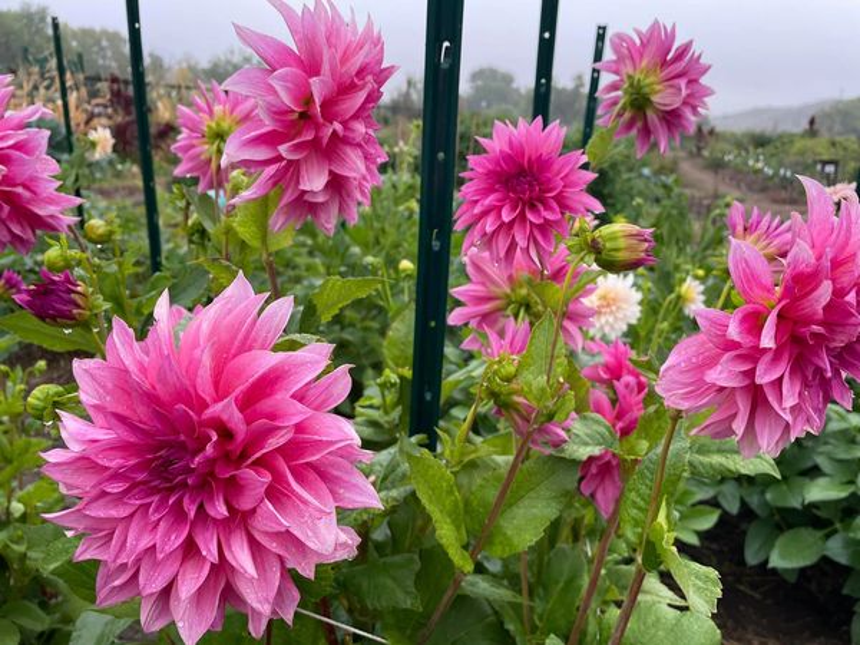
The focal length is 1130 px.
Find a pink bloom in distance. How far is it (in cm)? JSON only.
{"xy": [523, 194], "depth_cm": 98.1}
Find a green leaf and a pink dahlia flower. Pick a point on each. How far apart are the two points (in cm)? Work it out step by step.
Green leaf: pixel (440, 503), depth ~ 90.8 cm
Pink dahlia flower: pixel (617, 413), depth ~ 105.4 cm
Gap in the image plane ~ 17.7 cm
Depth gap = 105.4 - 90.8 = 14.6 cm
Distance = sqrt(gap in the image plane**2 + depth gap**2) = sqrt(17.7**2 + 14.6**2) = 22.9 cm
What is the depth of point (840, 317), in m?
0.754
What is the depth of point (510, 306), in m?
1.077
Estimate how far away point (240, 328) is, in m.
0.754
